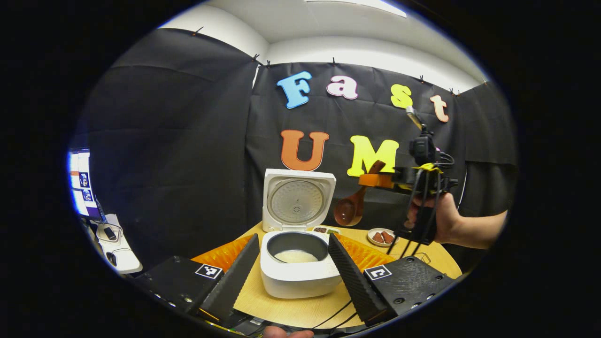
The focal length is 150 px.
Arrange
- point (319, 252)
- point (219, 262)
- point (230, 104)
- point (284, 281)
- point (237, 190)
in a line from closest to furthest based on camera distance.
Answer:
point (219, 262), point (284, 281), point (319, 252), point (230, 104), point (237, 190)

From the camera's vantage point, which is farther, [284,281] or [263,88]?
[263,88]

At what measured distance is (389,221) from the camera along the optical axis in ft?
2.612

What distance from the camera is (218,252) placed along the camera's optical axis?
9.1 centimetres

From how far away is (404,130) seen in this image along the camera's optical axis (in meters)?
0.780

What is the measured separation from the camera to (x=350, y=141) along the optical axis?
875 millimetres

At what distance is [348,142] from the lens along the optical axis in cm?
87.9

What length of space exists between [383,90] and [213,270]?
1.196 meters

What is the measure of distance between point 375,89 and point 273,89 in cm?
72.4

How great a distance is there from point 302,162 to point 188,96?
798 mm

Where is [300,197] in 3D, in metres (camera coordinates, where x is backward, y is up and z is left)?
(-0.456, -0.090, -0.003)

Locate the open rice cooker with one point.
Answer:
(298,263)

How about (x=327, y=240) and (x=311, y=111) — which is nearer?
(x=327, y=240)

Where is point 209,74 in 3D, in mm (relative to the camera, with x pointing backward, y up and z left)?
(-543, 603, 491)

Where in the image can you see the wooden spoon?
[350,210]

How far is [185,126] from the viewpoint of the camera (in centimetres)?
52.9

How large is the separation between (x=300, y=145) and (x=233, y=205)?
612 mm

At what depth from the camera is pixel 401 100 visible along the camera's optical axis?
2.465ft

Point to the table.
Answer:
(281, 307)

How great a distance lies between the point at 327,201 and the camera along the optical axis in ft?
1.561
